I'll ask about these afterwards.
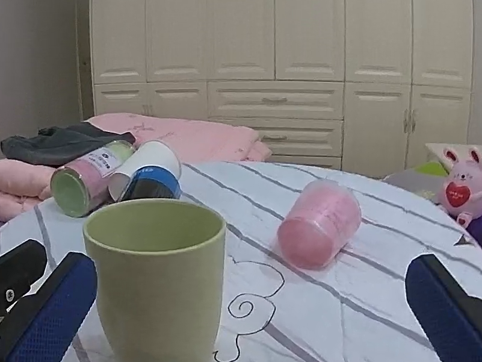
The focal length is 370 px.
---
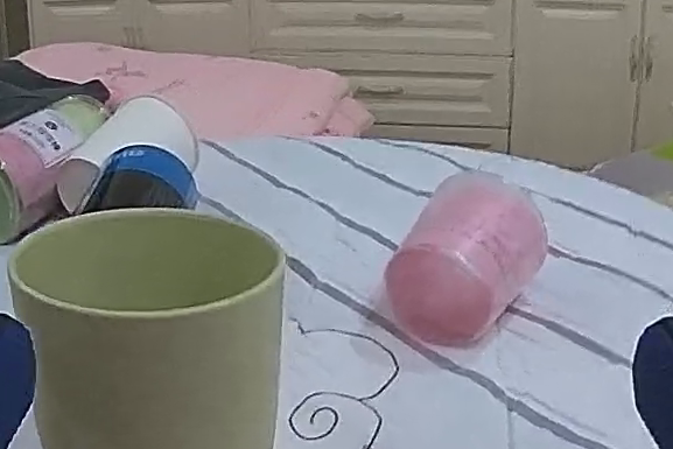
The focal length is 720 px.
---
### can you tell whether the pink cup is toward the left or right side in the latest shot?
right

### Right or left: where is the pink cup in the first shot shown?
right

